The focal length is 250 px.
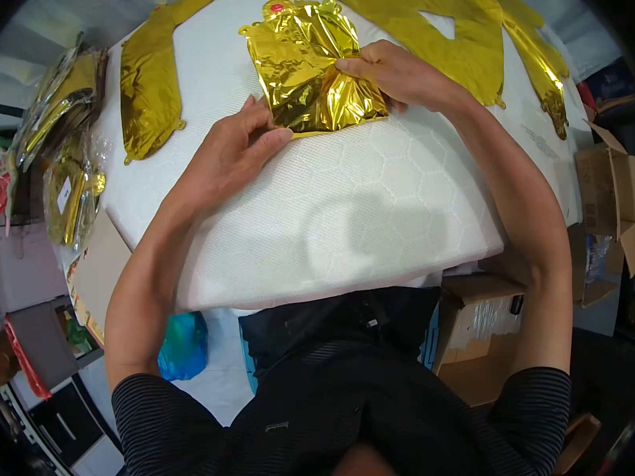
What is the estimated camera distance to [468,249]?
0.274 metres

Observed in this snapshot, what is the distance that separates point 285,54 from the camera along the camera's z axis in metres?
0.216

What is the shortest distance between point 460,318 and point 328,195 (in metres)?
0.778

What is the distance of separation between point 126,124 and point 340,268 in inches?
15.81

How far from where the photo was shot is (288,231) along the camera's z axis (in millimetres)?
279

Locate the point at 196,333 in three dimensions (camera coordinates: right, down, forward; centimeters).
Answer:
(-50.6, 39.8, 88.1)

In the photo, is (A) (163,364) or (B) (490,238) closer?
(B) (490,238)

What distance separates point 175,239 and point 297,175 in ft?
0.495

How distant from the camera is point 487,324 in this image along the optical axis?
74.0 cm

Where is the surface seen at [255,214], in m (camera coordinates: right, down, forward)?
(-0.071, -0.027, 0.277)

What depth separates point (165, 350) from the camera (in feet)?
2.223

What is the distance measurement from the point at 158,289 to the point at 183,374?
738mm

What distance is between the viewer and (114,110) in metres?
0.273

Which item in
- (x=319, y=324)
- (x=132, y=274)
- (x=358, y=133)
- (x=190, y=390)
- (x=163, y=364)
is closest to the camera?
(x=132, y=274)

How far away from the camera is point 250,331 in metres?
0.505

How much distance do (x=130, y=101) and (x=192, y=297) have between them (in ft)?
1.138

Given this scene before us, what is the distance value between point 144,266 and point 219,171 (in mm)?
121

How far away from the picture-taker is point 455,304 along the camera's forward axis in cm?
58.5

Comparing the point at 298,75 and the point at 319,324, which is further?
the point at 319,324

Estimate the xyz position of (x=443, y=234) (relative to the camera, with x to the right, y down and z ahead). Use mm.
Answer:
(155, -6, 272)

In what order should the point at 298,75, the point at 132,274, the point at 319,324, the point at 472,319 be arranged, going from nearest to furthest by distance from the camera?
1. the point at 132,274
2. the point at 298,75
3. the point at 319,324
4. the point at 472,319

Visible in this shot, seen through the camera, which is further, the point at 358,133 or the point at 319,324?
the point at 319,324

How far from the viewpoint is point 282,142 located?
0.245 meters
